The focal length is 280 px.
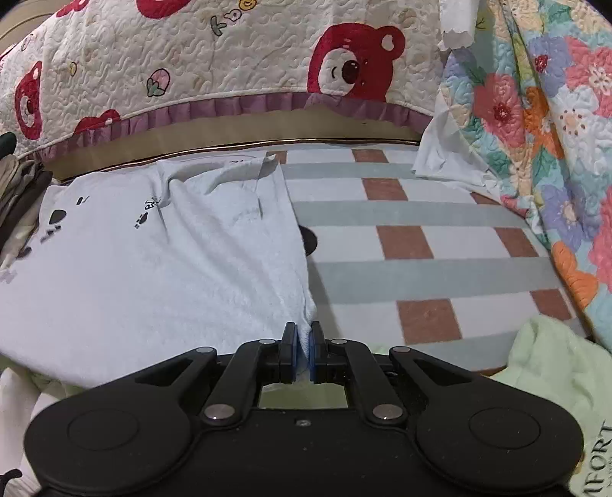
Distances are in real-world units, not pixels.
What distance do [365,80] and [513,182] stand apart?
35.1cm

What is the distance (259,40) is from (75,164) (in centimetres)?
64.0

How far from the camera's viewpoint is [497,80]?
373mm

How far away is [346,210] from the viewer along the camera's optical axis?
41.2 centimetres

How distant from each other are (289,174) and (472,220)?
0.33m

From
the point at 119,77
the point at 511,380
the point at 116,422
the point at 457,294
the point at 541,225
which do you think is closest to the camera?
the point at 116,422

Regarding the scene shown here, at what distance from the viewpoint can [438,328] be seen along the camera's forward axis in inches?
10.60

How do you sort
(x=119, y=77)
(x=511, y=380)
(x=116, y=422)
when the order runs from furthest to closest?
(x=119, y=77) > (x=511, y=380) > (x=116, y=422)

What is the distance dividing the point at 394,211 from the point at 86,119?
780mm

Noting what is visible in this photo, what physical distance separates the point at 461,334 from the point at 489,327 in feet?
0.13

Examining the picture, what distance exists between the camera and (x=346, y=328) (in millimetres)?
277

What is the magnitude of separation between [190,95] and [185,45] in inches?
4.90

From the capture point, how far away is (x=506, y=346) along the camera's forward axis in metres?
0.24

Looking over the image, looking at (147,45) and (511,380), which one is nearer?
(511,380)

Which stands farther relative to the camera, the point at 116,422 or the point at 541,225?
the point at 541,225

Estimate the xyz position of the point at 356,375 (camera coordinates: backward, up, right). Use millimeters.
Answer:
(-73, -31, 15)

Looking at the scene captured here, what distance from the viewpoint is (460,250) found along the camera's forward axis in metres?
0.35

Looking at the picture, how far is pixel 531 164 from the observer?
1.291ft

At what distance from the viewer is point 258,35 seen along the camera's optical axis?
431 mm

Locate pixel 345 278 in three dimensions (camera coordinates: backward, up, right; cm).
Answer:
(-32.2, -1.7, 4.9)

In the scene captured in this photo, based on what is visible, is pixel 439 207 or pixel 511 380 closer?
pixel 511 380

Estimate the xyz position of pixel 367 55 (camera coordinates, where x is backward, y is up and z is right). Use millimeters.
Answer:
(-439, 409, 126)

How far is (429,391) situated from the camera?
0.202 feet
